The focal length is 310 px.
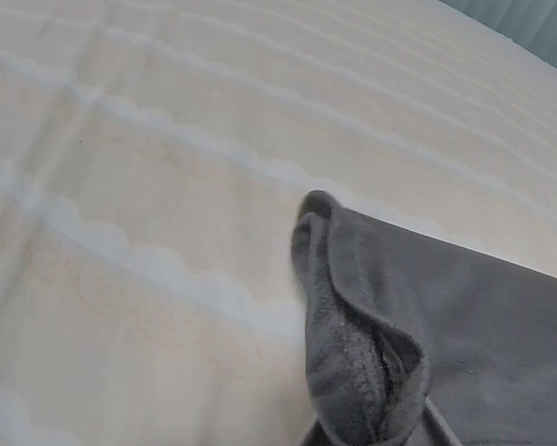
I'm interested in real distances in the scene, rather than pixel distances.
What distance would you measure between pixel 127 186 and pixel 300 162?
90 millimetres

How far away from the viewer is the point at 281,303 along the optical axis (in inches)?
4.85

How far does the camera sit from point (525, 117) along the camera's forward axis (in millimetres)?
303

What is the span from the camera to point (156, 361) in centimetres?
10.5

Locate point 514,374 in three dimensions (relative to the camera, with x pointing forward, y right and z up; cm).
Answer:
(9.4, 9.3, -6.5)

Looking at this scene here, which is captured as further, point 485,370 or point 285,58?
point 285,58

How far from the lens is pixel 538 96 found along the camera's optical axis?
394mm

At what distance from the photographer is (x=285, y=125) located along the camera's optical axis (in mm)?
195

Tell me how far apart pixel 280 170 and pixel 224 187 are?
3.2 centimetres

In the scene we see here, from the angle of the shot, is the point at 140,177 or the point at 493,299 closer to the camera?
the point at 493,299

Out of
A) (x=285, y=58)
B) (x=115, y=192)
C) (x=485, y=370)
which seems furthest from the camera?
(x=285, y=58)

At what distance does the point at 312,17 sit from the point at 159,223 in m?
0.336

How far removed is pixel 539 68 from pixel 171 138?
987 mm

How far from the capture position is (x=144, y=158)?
0.529 feet

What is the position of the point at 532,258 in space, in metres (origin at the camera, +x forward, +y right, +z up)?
(0.154, 0.161, -0.024)

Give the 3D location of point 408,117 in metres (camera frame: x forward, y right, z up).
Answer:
(0.230, 0.102, 0.088)

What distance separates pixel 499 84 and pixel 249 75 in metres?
0.387

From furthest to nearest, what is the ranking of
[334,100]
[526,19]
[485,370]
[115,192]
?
[526,19], [334,100], [115,192], [485,370]

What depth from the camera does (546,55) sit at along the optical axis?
963 mm

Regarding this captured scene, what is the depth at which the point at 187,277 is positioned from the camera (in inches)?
4.96

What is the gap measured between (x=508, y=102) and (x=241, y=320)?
1.392 feet

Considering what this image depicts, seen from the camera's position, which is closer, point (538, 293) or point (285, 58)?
point (538, 293)

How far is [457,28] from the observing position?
56.3cm
